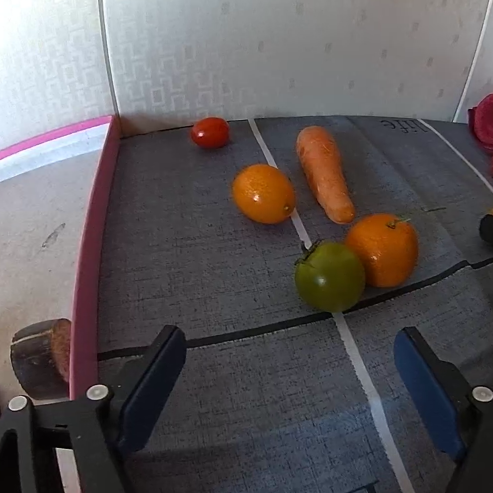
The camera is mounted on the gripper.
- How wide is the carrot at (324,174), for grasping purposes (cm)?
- 2.4 cm
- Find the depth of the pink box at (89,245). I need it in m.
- 0.137 m
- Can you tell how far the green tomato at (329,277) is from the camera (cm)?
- 13.2 cm
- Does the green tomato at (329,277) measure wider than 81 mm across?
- no
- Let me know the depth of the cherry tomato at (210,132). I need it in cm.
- 22.5 cm
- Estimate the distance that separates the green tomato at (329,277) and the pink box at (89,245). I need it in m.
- 0.123 m
